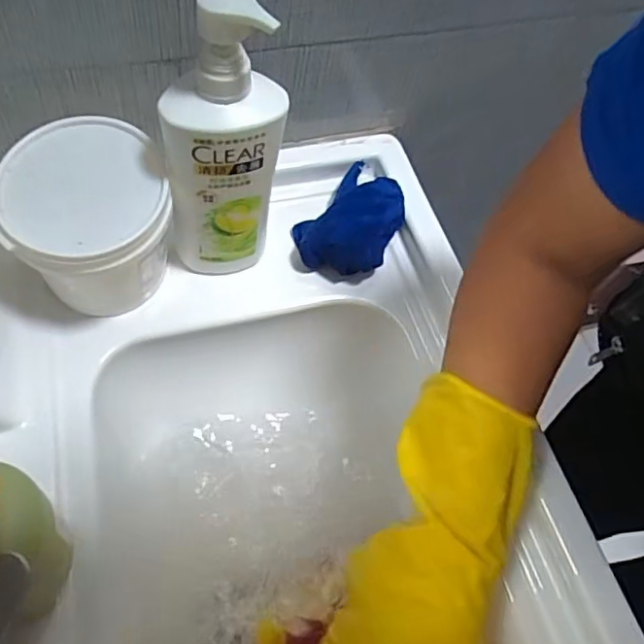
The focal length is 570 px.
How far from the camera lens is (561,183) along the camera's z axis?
0.337m

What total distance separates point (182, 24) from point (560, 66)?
1.267 feet

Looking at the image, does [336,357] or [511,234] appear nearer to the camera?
[511,234]

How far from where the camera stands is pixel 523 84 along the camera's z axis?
590 mm

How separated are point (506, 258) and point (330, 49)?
252 mm

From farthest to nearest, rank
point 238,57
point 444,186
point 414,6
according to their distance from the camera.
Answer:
point 444,186 → point 414,6 → point 238,57

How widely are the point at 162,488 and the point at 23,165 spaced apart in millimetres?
306

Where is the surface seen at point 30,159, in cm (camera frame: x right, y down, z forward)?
(-21.8, -12.1, 39.7)

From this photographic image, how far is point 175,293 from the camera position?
0.503 meters

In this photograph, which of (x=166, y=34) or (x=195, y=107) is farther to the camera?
(x=166, y=34)

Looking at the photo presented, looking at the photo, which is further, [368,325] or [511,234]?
[368,325]

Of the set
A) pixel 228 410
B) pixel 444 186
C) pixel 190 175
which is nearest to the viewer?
pixel 190 175

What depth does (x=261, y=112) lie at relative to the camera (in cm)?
36.9

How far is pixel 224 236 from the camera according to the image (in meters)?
0.462

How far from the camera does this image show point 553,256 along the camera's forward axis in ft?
1.163

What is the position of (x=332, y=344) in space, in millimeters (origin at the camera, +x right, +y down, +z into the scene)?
(8, 20, 567)

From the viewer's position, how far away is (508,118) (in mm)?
623

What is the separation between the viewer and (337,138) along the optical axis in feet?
1.903

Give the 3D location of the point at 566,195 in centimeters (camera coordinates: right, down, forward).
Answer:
(13.7, -7.3, 33.8)

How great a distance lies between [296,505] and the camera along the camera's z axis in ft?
1.772

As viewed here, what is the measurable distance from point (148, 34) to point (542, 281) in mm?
330

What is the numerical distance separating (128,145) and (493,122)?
398 mm

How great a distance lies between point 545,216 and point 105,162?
1.005 ft
